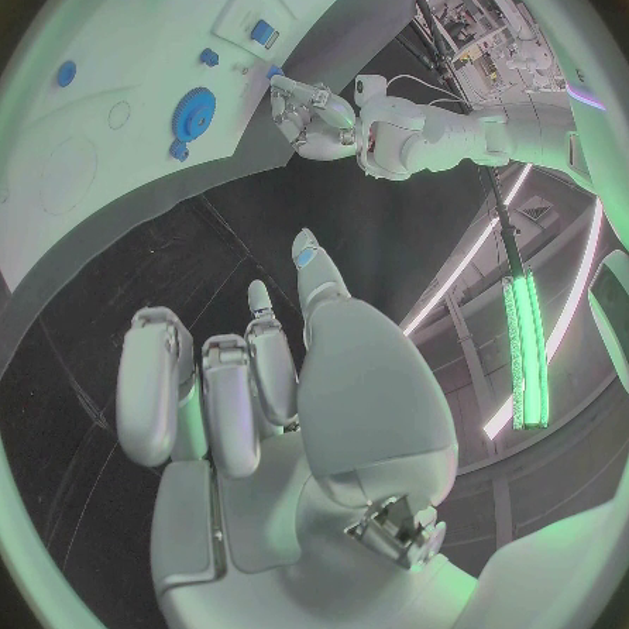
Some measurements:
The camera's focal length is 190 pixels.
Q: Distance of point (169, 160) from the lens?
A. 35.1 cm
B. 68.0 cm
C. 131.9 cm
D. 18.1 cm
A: D.
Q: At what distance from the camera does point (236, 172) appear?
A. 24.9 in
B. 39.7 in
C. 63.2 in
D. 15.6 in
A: D.
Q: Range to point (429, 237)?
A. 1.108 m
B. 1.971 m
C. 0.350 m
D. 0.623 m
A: A.
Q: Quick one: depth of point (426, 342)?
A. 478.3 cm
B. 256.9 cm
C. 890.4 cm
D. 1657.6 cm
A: B.
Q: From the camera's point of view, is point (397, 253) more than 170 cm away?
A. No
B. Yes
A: A.
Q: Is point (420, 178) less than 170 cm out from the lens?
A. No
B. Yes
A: B.
